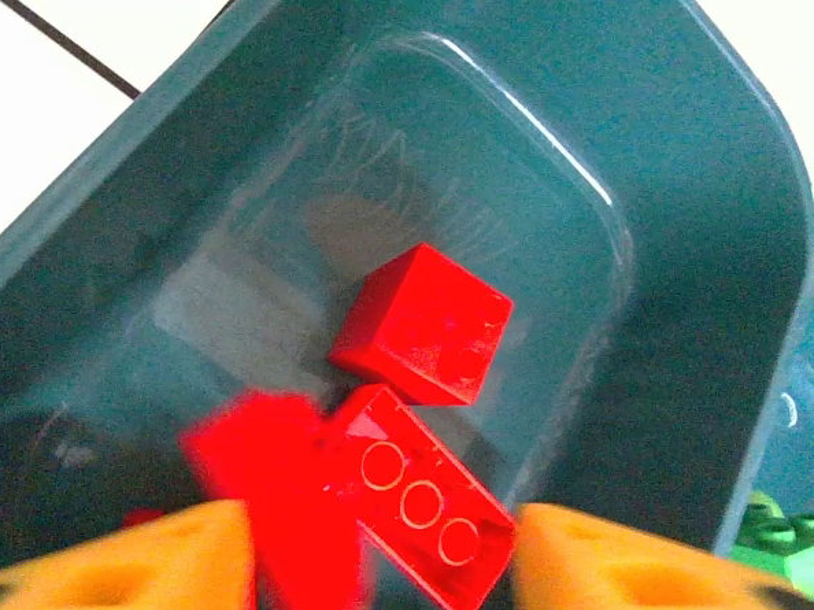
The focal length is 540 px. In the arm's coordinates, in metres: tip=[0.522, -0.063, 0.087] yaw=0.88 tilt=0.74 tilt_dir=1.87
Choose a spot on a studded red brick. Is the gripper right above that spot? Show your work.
Studded red brick: pixel (417, 507)
Where the gripper would land: (271, 481)
Error right in the picture ≈ 0.035 m
Error up in the picture ≈ -0.006 m
Picture right, in the arm's axes = (cos(yaw), sin(yaw)) = (cos(0.88), sin(0.88)) = (0.637, 0.771)
Picture up, in the arm's axes = (-sin(yaw), cos(yaw)) = (-0.771, 0.637)
Move = error right × picture right + error up × picture up = 0.035 × (0.637, 0.771) + (-0.006) × (-0.771, 0.637) = (0.027, 0.023) m
Goal = tip + move = (0.522, -0.063) + (0.027, 0.023) = (0.549, -0.040) m
Distance to move = √(0.027² + 0.023²) = 0.035 m
Lined up (within 0.02 m)? 0.035 ≥ 0.02, so no
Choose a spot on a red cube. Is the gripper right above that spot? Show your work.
Red cube: pixel (424, 322)
Where the gripper would land: (271, 481)
Error right in the picture ≈ 0.027 m
Error up in the picture ≈ 0.042 m
Picture right, in the arm's axes = (cos(yaw), sin(yaw)) = (cos(0.88), sin(0.88)) = (0.637, 0.771)
Picture up, in the arm's axes = (-sin(yaw), cos(yaw)) = (-0.771, 0.637)
Move = error right × picture right + error up × picture up = 0.027 × (0.637, 0.771) + 0.042 × (-0.771, 0.637) = (-0.015, 0.048) m
Goal = tip + move = (0.522, -0.063) + (-0.015, 0.048) = (0.507, -0.015) m
Distance to move = √((-0.015)² + 0.048²) = 0.050 m
Lined up (within 0.02 m)? 0.050 ≥ 0.02, so no
